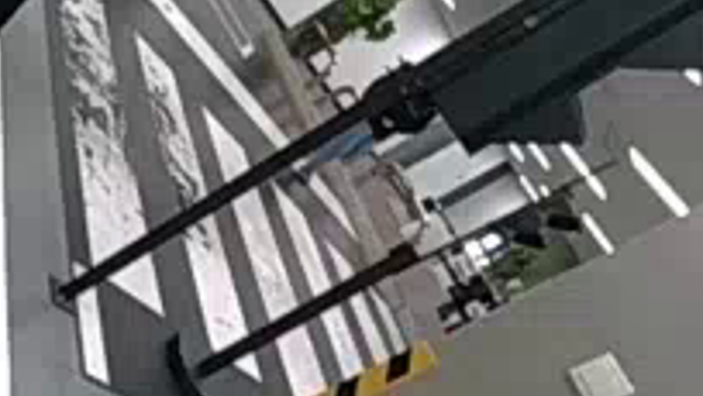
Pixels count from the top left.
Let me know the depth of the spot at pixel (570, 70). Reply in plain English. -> Estimated at 1.93 m.
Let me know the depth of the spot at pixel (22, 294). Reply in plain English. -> Estimated at 1.93 m.
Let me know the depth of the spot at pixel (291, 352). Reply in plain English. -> Estimated at 3.96 m.
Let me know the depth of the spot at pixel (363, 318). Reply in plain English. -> Estimated at 6.15 m.
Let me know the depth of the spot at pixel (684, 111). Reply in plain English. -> Estimated at 5.51 m.
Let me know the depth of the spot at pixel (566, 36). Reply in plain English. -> Estimated at 1.93 m.
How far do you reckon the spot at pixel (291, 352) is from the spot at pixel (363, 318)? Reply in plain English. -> ~2.22 m
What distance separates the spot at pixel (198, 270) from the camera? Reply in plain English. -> 3.28 m.
